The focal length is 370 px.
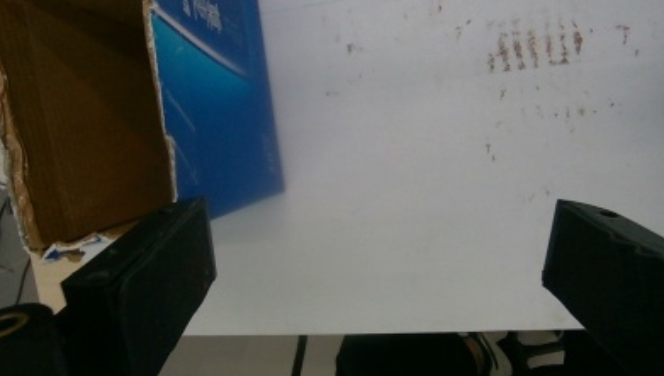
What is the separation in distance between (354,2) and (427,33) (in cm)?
6.7

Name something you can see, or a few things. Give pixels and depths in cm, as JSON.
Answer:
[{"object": "box", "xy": [107, 111], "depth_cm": 26.3}]

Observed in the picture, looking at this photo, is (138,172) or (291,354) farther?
(291,354)

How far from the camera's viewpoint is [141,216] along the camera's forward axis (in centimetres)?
28.4

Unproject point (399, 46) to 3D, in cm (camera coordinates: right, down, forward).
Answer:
(5.7, -11.9, 30.8)

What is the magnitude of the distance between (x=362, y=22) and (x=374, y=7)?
16mm

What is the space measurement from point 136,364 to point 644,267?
0.092 metres

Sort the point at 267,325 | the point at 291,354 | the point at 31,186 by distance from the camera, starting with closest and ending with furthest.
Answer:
1. the point at 31,186
2. the point at 267,325
3. the point at 291,354

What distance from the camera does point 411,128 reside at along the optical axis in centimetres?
31.5

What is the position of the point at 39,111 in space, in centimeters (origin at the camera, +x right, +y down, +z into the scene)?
(-16.8, -4.4, 21.5)

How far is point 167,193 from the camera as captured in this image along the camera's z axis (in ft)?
1.032

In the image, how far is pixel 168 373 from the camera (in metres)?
1.198

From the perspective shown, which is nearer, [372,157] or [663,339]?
[663,339]

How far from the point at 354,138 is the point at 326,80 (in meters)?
0.056

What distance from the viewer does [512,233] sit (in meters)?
0.312

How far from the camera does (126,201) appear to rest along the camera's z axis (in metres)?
0.271

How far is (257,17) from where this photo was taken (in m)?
0.315

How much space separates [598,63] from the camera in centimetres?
28.4
